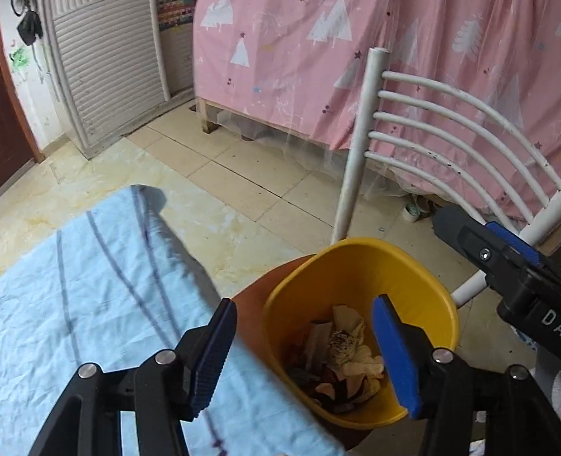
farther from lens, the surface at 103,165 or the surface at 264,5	surface at 103,165
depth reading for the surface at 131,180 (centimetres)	141.2
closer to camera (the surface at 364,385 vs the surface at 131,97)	surface at 364,385
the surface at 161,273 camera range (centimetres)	20.3
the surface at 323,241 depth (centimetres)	116.1
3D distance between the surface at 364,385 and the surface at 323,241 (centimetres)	81.5
